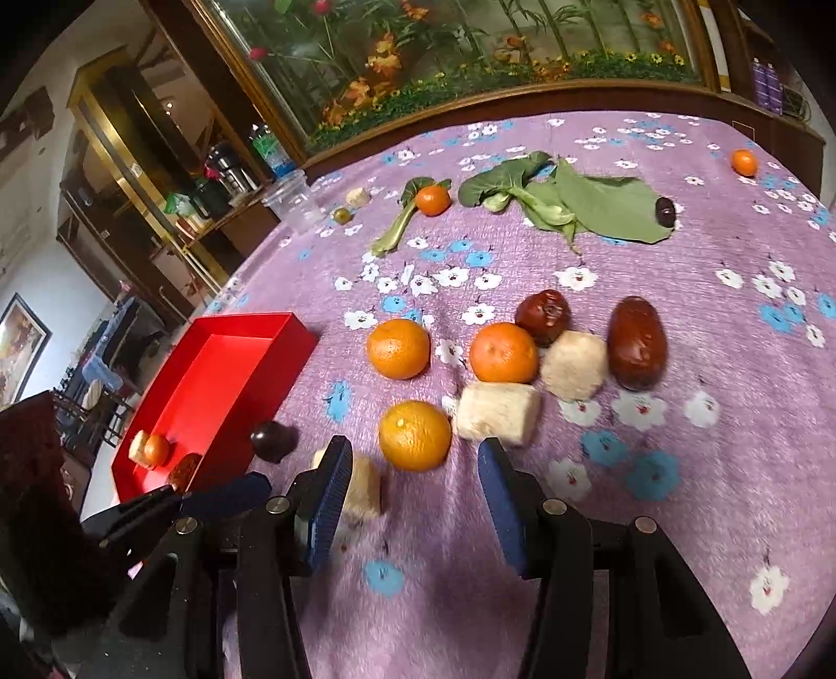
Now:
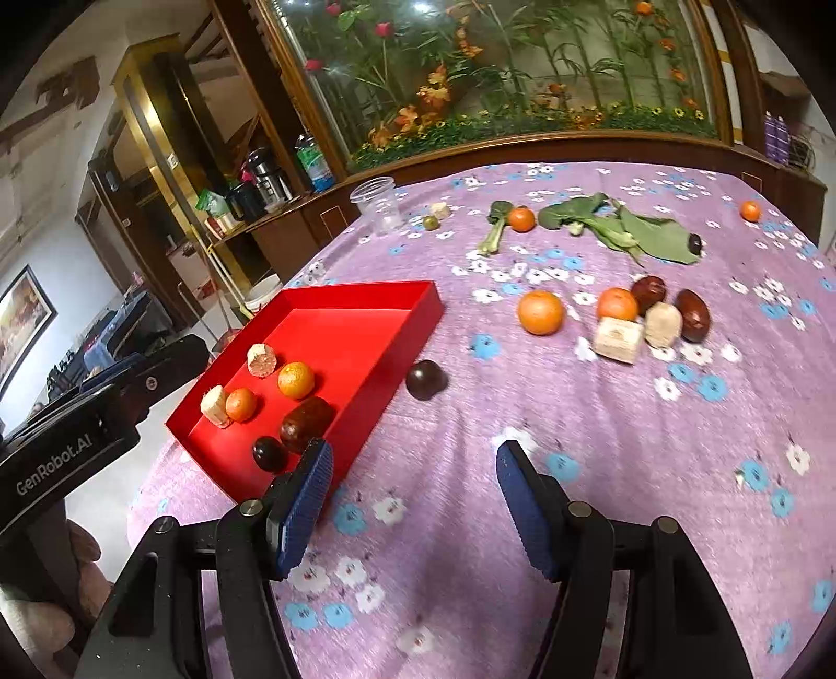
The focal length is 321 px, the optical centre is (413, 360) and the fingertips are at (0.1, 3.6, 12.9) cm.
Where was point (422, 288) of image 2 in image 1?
[281, 321]
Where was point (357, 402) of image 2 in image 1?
[208, 466]
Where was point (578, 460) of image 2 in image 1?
[406, 574]
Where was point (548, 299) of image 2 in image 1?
[404, 333]
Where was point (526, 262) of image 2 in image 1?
[416, 264]
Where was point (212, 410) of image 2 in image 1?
[137, 456]
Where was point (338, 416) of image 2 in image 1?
[193, 477]
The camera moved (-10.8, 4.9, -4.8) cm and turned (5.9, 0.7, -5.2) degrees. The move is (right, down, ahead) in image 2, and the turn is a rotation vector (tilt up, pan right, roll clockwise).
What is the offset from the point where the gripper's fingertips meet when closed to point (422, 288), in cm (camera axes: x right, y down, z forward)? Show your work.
In image 1: (281, 321)
Lens distortion: small
With the camera's turn undone = (281, 321) rotated by (-5.9, -0.7, 5.2) degrees = (280, 342)
Disparity in x = 280 - 422 = -142 px
Pixels from centre = 280 - 413 = -133 px
Depth = (focal length * move right - pixels from centre * move ahead) / disparity = (321 * (-10.8) - (-133) * (-4.8)) / (-142) = (-3466.8 - 638.4) / (-142) = -4105.2 / (-142) = 28.9 cm
Right of the camera = (x - centre x) * depth / focal length = (422 - 413) * 28.9 / 321 = 0.8 cm
Down from the camera = (y - centre y) * depth / focal length = (288 - 360) * 28.9 / 321 = -6.5 cm
From the fingertips = (right, down, depth) - fingertips = (0.8, -6.5, 28.9) - (0.1, 3.6, 12.9) = (0.7, -10.1, 16.0) cm
Between the fingers? no
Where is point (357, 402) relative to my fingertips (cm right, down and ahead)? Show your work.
In image 1: (208, 466)
Lens distortion: too large to triangulate
Depth: about 20.8 cm
Right of the camera = (x - centre x) * depth / focal length = (357 - 413) * 20.8 / 321 = -3.6 cm
Down from the camera = (y - centre y) * depth / focal length = (402 - 360) * 20.8 / 321 = 2.7 cm
From the fingertips = (right, down, depth) - fingertips = (-3.6, 2.7, 20.8) - (0.1, 3.6, 12.9) = (-3.7, -0.9, 7.9) cm
Between the fingers? no
